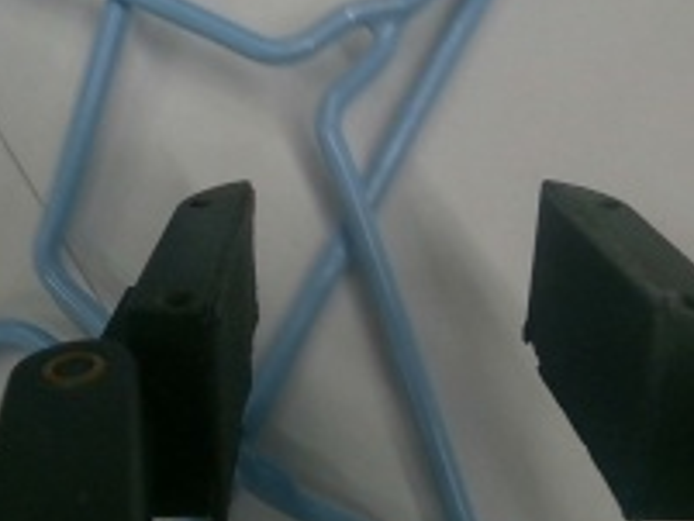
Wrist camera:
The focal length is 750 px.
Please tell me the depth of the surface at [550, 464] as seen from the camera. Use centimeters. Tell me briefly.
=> The surface at [550, 464] is at a depth of 13.3 centimeters.
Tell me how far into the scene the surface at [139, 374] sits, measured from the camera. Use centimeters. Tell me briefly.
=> The range from the camera to the surface at [139, 374] is 6.8 centimeters.
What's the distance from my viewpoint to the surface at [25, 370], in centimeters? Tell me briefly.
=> Relative to the camera, the surface at [25, 370] sits at a depth of 6.7 centimeters.
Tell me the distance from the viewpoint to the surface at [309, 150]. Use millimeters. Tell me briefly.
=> In camera coordinates, the surface at [309, 150] has a depth of 131 millimeters.
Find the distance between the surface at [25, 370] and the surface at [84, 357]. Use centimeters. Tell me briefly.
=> distance from the surface at [25, 370] to the surface at [84, 357] is roughly 0.5 centimeters
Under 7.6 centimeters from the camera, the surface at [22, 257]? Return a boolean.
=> false
